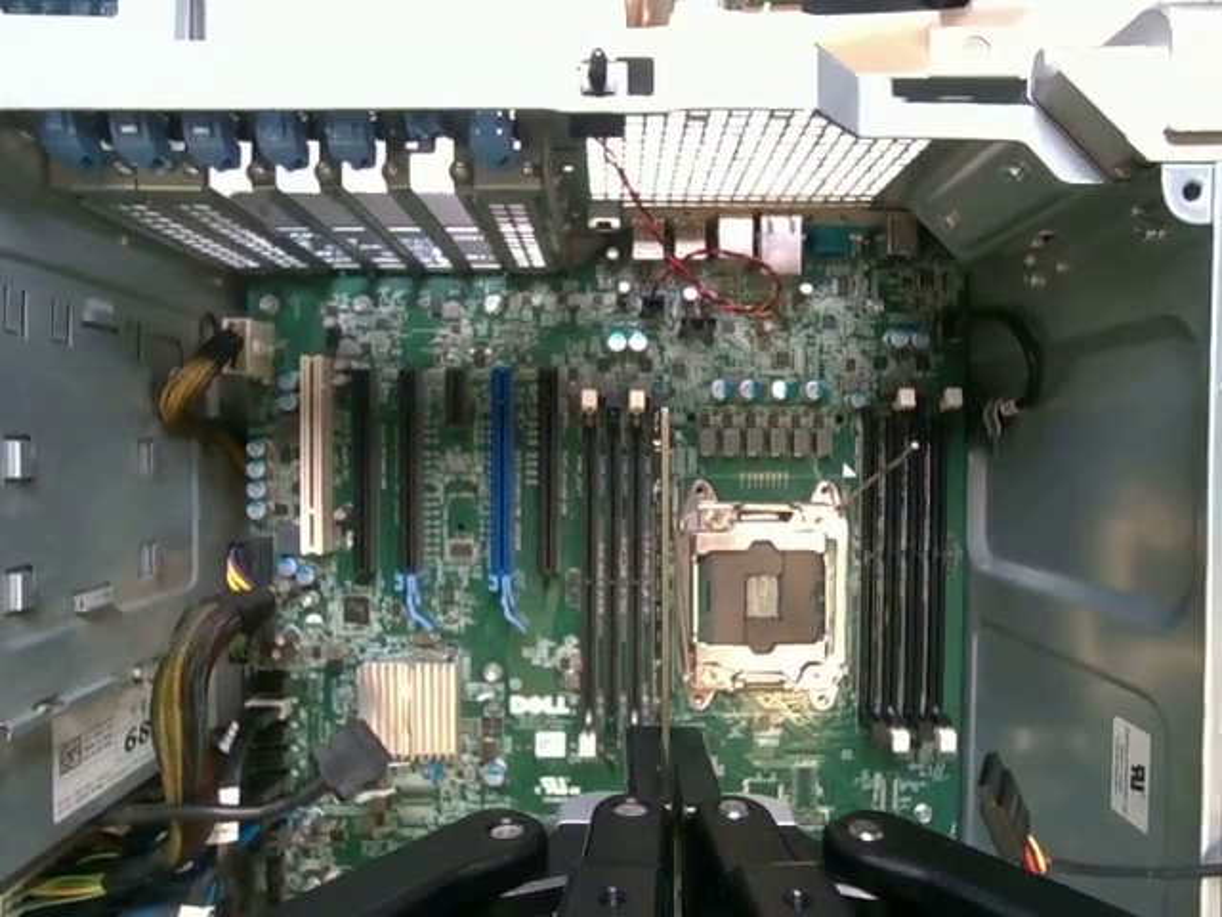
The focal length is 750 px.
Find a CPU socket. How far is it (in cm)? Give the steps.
Pixel: (760, 572)
Endpoints: (761, 505), (761, 690)
Apparent span = 690 − 505 = 185 px
Actual span ≈ 8.4 cm
Depth = focal length × actual span / apparent span = 750 × 8.4 / 185 = 34.1 cm
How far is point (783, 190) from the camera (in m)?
0.288
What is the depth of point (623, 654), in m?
0.340
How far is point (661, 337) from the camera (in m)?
0.341
